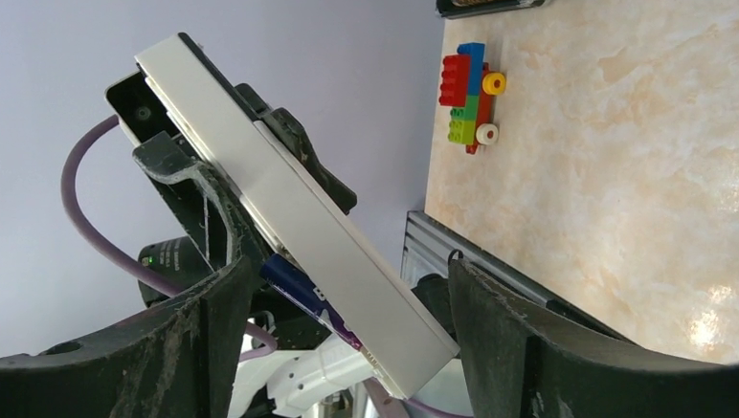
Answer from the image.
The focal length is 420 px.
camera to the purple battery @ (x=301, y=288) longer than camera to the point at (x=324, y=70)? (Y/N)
N
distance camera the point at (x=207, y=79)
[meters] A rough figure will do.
0.15 m
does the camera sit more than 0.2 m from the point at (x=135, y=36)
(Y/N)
Y
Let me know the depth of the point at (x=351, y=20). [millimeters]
660 mm
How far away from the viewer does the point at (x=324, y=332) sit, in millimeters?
342 mm
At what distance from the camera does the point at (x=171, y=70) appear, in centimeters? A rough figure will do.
15 cm
